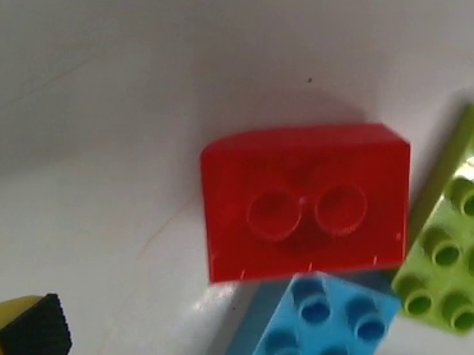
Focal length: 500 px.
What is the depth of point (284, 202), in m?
0.115
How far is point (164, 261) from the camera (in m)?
0.136
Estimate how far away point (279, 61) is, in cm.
12.8
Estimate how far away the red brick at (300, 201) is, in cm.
11.5
